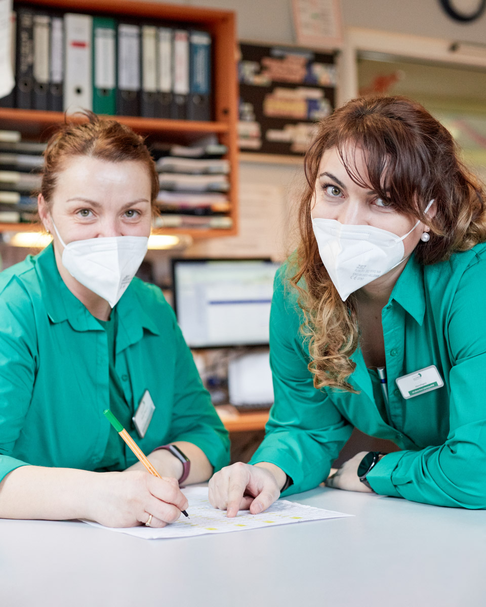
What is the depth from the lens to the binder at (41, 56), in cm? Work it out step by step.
Edges: (41, 14), (41, 110)
Real size parallel to the image plane ≈ 33.3 cm
Size in pixels = 110 − 14 = 96 px
Focal length ≈ 630 px
Depth = focal length × real size ÷ size in pixels = 630 × 33.3 ÷ 96 = 218.5 cm
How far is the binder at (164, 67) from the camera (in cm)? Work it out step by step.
Edges: (164, 27), (164, 118)
Real size parallel to the image plane ≈ 33.3 cm
Size in pixels = 118 − 27 = 91 px
Depth = focal length × real size ÷ size in pixels = 630 × 33.3 ÷ 91 = 230.5 cm
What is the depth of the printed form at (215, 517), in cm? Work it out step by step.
Edges: (84, 522), (349, 516)
Real size parallel to the image plane ≈ 39.0 cm
Size in pixels = √((349 − 84)² + (522 − 516)²) = 265 px
Depth = focal length × real size ÷ size in pixels = 630 × 39.0 ÷ 265 = 92.7 cm
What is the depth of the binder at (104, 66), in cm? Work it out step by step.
Edges: (105, 17), (104, 114)
Real size parallel to the image plane ≈ 34.4 cm
Size in pixels = √((105 − 104)² + (114 − 17)²) = 97 px
Depth = focal length × real size ÷ size in pixels = 630 × 34.4 ÷ 97 = 223.4 cm
